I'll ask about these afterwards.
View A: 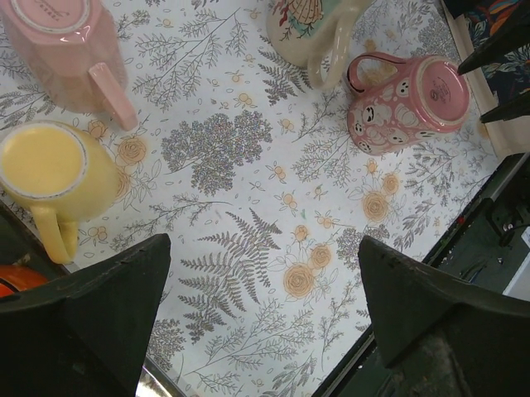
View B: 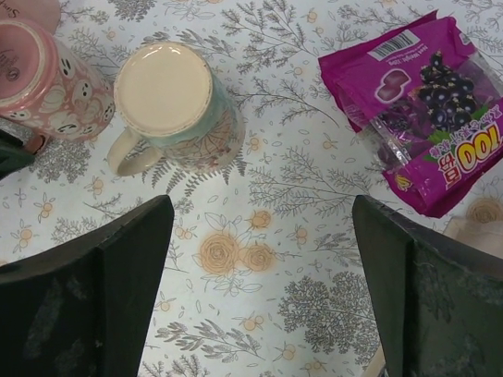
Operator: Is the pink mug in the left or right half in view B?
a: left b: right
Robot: a
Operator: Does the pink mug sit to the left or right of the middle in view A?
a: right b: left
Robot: a
